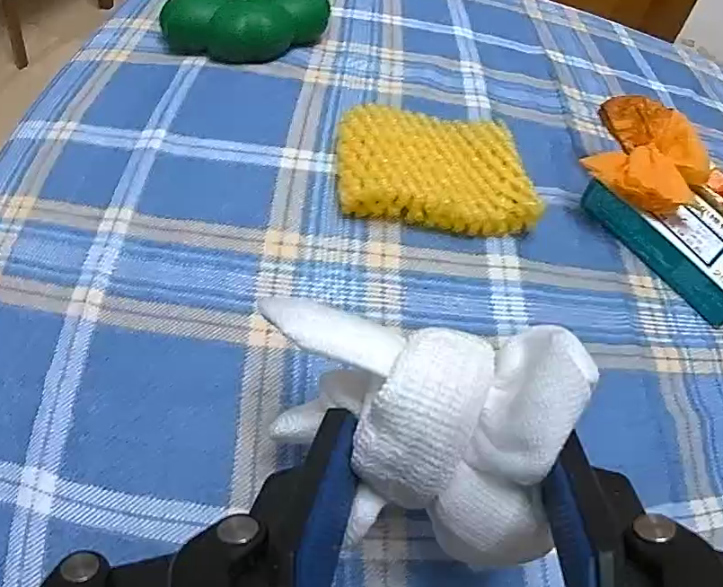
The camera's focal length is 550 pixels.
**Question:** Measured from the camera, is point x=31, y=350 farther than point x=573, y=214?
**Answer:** Nope

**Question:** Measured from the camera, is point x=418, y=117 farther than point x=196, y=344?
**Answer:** Yep

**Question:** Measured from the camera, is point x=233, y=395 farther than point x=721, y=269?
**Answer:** Nope

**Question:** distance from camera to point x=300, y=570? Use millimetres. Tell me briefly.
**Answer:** About 72 millimeters from the camera.

